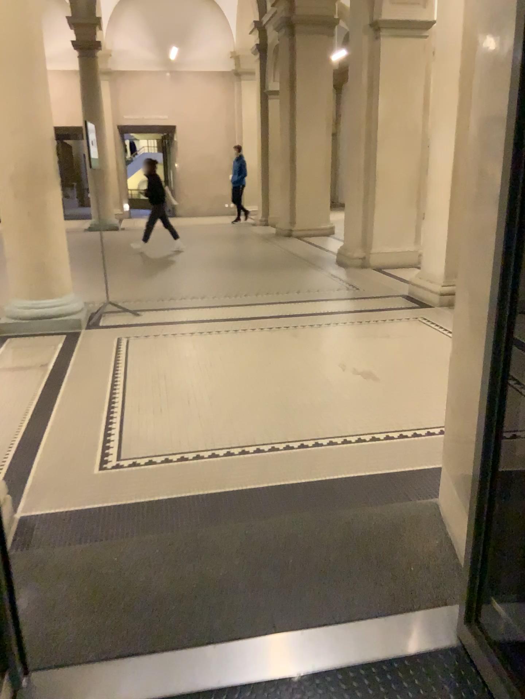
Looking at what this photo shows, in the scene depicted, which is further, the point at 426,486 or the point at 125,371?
the point at 125,371

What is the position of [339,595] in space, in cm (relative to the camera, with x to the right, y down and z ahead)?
(27, 87, 201)

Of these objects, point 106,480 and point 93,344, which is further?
point 93,344

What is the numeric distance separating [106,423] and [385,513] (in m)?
1.70

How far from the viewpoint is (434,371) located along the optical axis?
4.10m

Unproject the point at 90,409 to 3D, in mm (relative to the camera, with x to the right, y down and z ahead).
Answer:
(-1049, 416, 3584)

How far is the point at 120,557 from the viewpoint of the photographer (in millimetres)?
2219

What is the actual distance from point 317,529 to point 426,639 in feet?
2.18

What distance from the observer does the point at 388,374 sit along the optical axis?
13.5 feet

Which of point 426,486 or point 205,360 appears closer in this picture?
point 426,486

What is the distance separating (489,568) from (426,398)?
1947mm

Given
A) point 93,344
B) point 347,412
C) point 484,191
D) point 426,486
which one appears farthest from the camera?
point 93,344

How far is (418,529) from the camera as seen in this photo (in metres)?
2.36

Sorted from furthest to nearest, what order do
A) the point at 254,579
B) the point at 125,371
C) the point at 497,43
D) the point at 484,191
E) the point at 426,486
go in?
the point at 125,371, the point at 426,486, the point at 254,579, the point at 484,191, the point at 497,43

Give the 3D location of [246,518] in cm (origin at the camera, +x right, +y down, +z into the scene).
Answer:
(-6, 75, 248)

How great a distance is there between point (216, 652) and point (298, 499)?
3.04 feet

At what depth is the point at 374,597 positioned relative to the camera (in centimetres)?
199

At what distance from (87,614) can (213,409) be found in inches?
68.9

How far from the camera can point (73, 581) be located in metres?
2.07

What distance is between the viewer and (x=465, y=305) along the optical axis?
79.6 inches

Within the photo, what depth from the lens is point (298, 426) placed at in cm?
335

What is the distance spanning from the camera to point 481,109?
188 centimetres

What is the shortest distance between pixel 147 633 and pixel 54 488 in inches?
41.0
